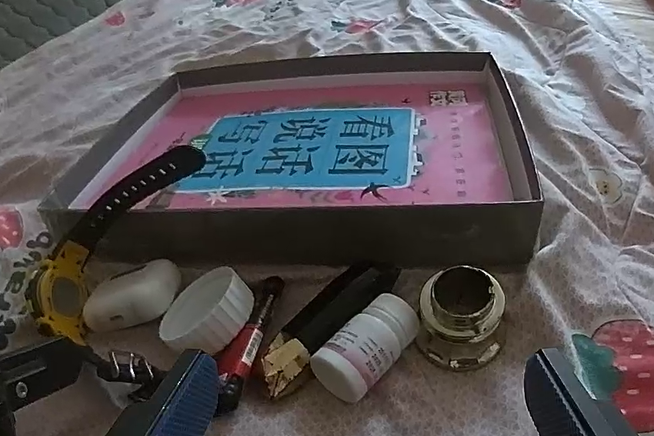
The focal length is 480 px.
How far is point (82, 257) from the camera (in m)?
0.239
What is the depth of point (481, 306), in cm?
19.4
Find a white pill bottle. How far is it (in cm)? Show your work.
Position in the image: (368, 345)
Edge pixels: (326, 387), (408, 305)
Apparent span = √((408 - 326)² + (387 - 305)²) = 116 px
Real span ≈ 5.0 cm
Distance from the camera = focal length · real span / apparent span = 480 · 5.0 / 116 = 20.7 cm
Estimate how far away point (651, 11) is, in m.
0.650
